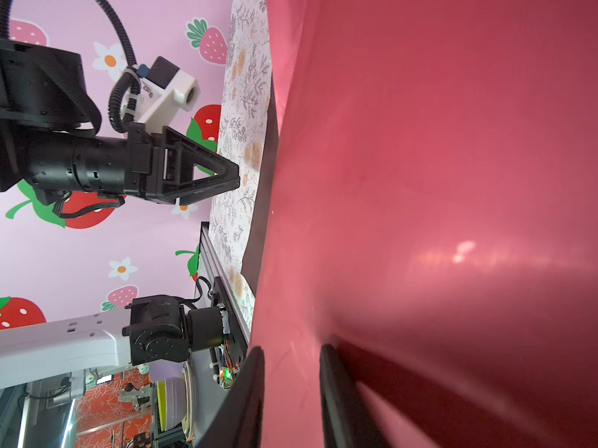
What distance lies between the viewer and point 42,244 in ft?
1.743

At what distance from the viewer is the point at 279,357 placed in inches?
5.28

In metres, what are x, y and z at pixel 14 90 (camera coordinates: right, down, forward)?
(-0.242, -0.106, 0.204)

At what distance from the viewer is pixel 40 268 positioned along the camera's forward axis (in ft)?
1.788

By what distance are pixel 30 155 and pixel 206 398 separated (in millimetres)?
551

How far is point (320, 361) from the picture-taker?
86 mm

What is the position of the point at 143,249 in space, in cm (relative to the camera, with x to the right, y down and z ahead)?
(-40.0, 6.1, 63.8)

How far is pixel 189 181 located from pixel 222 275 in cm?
27.5

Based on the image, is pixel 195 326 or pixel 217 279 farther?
pixel 217 279

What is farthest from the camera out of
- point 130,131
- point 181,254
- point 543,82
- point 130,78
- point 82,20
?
point 181,254

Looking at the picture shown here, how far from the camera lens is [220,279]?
1.662ft

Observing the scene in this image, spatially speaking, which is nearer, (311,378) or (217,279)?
(311,378)

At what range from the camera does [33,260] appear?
1.749 feet

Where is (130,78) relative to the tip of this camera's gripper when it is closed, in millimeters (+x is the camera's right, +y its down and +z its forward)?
(-170, -188, 154)

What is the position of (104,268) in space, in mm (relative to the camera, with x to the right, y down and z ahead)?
(-479, 104, 610)

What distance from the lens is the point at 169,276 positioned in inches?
27.57

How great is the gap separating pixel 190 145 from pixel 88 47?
428 mm

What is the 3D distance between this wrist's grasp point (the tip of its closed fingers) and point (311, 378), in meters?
0.023

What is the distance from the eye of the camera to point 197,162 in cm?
26.0

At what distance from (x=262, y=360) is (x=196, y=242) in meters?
0.669

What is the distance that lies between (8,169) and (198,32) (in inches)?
18.27

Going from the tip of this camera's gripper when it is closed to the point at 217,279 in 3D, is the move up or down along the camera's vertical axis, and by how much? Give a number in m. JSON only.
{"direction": "down", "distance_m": 0.056}

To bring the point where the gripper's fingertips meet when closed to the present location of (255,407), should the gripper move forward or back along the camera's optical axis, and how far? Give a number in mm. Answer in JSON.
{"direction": "back", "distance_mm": 21}

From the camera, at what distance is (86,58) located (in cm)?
46.1

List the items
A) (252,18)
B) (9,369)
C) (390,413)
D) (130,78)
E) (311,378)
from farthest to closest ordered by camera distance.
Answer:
(252,18), (9,369), (130,78), (311,378), (390,413)

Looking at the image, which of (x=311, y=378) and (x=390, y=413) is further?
(x=311, y=378)

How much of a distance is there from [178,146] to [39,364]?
0.982 feet
